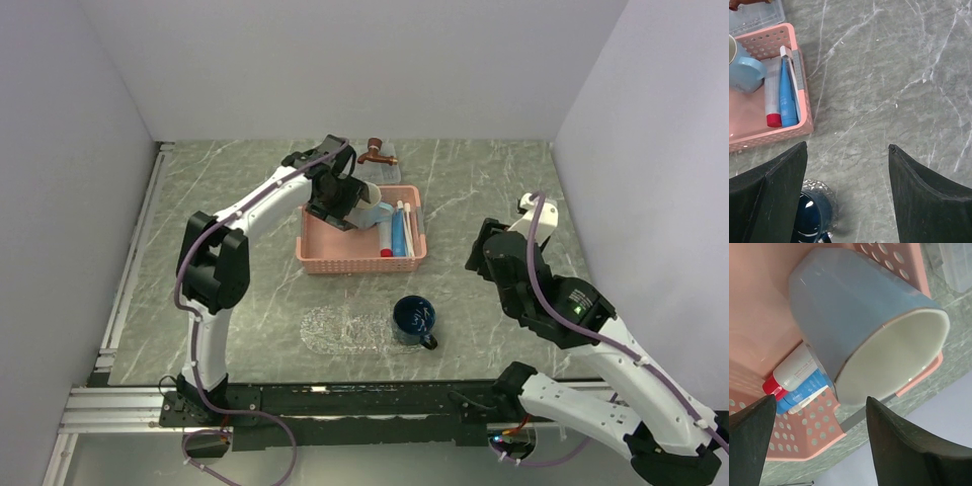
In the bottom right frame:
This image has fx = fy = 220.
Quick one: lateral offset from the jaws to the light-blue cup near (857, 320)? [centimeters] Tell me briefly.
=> Best guess: 2.1 cm right.
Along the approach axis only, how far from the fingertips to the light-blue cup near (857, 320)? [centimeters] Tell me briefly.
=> Approximately 1.2 cm.
